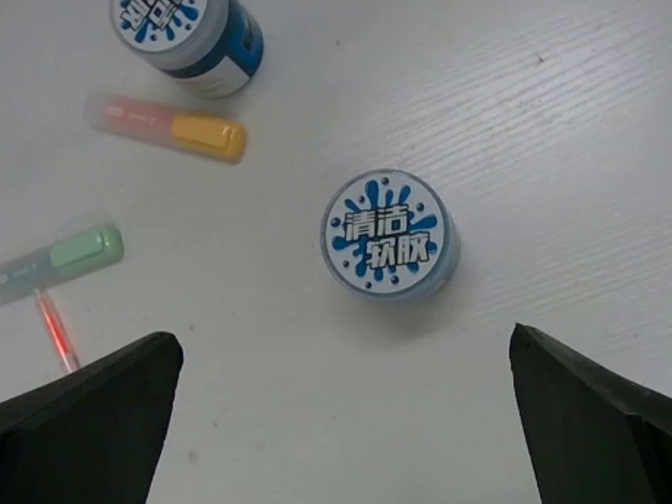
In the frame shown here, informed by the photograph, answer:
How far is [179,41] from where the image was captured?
32.1 cm

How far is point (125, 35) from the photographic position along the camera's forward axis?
12.99 inches

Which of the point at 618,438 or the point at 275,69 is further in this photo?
the point at 275,69

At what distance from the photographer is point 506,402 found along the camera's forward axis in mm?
324

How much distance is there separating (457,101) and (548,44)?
61mm

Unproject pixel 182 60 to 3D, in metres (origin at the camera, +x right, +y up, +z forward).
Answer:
(-0.086, 0.107, 0.332)

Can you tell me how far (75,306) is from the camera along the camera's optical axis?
405 millimetres

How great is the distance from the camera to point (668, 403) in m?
0.09

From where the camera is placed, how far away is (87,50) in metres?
0.42

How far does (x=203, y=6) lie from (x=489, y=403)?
271 mm

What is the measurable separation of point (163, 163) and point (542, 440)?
1.095 feet

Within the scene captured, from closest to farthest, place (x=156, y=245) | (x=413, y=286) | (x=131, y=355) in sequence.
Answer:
(x=131, y=355) → (x=413, y=286) → (x=156, y=245)

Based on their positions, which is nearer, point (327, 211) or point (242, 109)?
point (327, 211)

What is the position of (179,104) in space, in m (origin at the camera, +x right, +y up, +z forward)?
(-0.104, 0.099, 0.396)

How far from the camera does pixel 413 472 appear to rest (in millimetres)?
335

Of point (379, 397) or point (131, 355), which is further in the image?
point (379, 397)

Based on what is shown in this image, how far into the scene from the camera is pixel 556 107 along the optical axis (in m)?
0.33

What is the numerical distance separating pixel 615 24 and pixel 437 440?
0.26 meters

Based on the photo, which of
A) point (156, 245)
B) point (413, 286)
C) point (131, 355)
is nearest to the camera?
point (131, 355)

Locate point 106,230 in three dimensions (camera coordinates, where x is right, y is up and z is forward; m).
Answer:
(-0.152, 0.014, 0.392)

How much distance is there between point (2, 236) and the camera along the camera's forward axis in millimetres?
427

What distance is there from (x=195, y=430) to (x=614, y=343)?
260mm

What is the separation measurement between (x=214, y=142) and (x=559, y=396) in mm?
302
